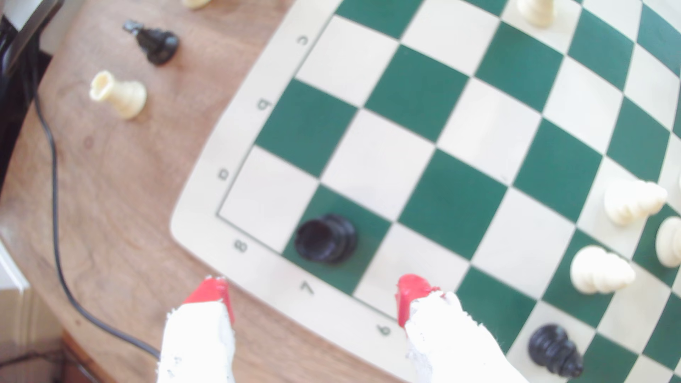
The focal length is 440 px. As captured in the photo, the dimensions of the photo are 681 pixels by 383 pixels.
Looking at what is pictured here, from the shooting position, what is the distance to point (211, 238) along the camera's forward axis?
0.193 m

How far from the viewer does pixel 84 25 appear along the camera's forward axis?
8.26 inches

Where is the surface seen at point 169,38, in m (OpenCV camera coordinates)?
(-0.100, -0.086, 0.197)

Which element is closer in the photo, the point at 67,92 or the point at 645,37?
the point at 645,37

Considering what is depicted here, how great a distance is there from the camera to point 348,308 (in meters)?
0.186

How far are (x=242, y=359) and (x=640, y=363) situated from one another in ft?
0.685

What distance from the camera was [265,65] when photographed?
194 mm

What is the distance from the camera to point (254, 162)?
0.630ft

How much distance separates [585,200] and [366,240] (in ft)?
0.337

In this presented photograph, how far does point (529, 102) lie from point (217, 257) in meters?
0.159

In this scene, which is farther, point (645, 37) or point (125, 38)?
point (125, 38)

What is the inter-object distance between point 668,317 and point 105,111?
0.332 meters

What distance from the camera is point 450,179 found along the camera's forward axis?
0.183 metres

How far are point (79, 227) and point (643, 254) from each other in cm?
30.4

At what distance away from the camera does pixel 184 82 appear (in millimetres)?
199

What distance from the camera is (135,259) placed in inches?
7.80

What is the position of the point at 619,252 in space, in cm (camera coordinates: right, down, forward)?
(12.5, 2.5, 17.3)

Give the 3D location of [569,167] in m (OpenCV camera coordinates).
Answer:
(0.096, -0.015, 0.178)

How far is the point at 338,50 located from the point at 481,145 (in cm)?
7.7

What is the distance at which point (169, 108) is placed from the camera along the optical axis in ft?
0.652
